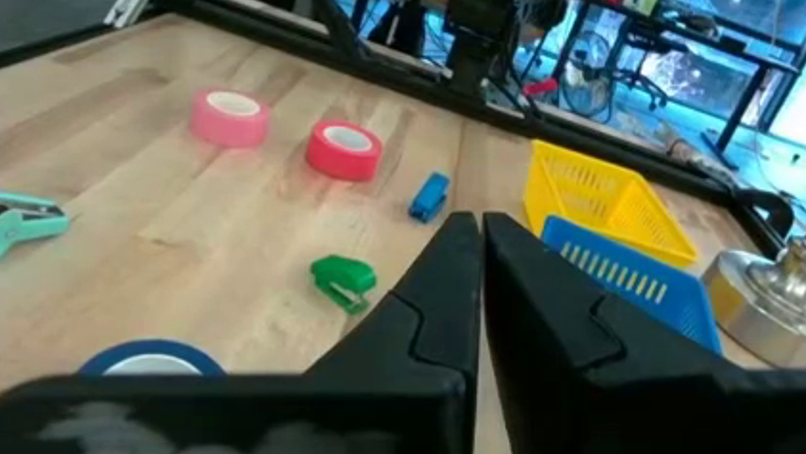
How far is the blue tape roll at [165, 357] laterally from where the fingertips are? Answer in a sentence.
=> The off-center distance of the blue tape roll at [165, 357] from the gripper centerline is 12.2 centimetres left.
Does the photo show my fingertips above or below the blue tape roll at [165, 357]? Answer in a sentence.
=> In the photo, the fingertips are above the blue tape roll at [165, 357].
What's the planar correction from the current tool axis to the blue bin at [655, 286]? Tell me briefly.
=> You'd move 14.2 centimetres right and 18.7 centimetres down.
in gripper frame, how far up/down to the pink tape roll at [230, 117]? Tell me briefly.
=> It's 9.9 centimetres down.
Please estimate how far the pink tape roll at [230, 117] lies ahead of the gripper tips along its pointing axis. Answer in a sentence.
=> Only counting the approach direction, the pink tape roll at [230, 117] is forward of the fingertip plane by 36.8 centimetres.
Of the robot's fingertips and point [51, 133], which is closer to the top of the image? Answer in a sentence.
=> Point [51, 133] is nearer the top of the image than the robot's fingertips.
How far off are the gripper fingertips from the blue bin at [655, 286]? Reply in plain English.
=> Straight-line range from the fingertips to the blue bin at [655, 286]: 35.7 centimetres.
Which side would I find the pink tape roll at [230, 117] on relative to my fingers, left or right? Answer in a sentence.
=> The pink tape roll at [230, 117] lies to the gripper's left.
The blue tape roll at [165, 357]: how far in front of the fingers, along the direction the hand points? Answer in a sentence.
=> Projected onto the approach axis, the distance from the fingertips to the blue tape roll at [165, 357] comes to 11.3 centimetres.
